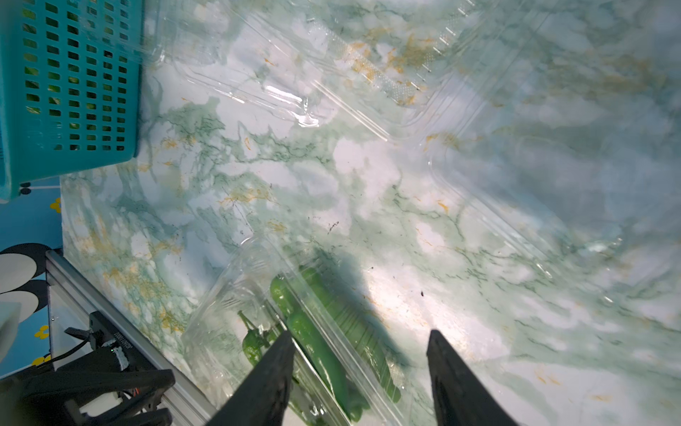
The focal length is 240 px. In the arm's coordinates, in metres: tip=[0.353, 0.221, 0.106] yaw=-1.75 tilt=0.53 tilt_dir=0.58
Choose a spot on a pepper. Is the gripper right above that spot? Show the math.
Pepper: at (355, 329)
Spot straight below the gripper: (398, 270)
Gap right in the picture: about -0.031 m
Gap up in the picture: about -0.047 m
Picture right, in the arm's axes = (cos(yaw), sin(yaw)) = (cos(-1.75), sin(-1.75)) = (-0.178, -0.984)
Picture up, in the arm's axes = (-sin(yaw), cos(yaw)) = (0.984, -0.178)
Move = gap right * picture right + gap up * picture up = -0.031 * (-0.178, -0.984) + (-0.047) * (0.984, -0.178) = (-0.041, 0.039) m
Target = tip + move = (0.353, 0.221) + (-0.041, 0.039) = (0.312, 0.260) m
Length of the move = sqrt((-0.041)^2 + 0.039^2) = 0.057 m
Lined up (within 0.02 m)? 0.057 >= 0.02, so no
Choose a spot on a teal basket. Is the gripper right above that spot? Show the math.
Teal basket: at (69, 77)
Spot straight below the gripper: (398, 270)
Gap right in the picture: about -0.310 m
Gap up in the picture: about 0.154 m
Picture right, in the arm's axes = (cos(yaw), sin(yaw)) = (cos(-1.75), sin(-1.75)) = (-0.178, -0.984)
Picture up, in the arm's axes = (-sin(yaw), cos(yaw)) = (0.984, -0.178)
Move = gap right * picture right + gap up * picture up = -0.310 * (-0.178, -0.984) + 0.154 * (0.984, -0.178) = (0.207, 0.278) m
Target = tip + move = (0.353, 0.221) + (0.207, 0.278) = (0.560, 0.499) m
Length of the move = sqrt(0.207^2 + 0.278^2) = 0.347 m
Lined up (within 0.02 m)? 0.347 >= 0.02, so no
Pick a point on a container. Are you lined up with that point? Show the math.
Container: at (237, 306)
Spot straight below the gripper: (398, 270)
Gap right in the picture: about -0.171 m
Gap up in the picture: about -0.061 m
Picture right, in the arm's axes = (cos(yaw), sin(yaw)) = (cos(-1.75), sin(-1.75)) = (-0.178, -0.984)
Picture up, in the arm's axes = (-sin(yaw), cos(yaw)) = (0.984, -0.178)
Move = gap right * picture right + gap up * picture up = -0.171 * (-0.178, -0.984) + (-0.061) * (0.984, -0.178) = (-0.030, 0.179) m
Target = tip + move = (0.353, 0.221) + (-0.030, 0.179) = (0.323, 0.400) m
Length of the move = sqrt((-0.030)^2 + 0.179^2) = 0.181 m
Lined up (within 0.02 m)? 0.181 >= 0.02, so no
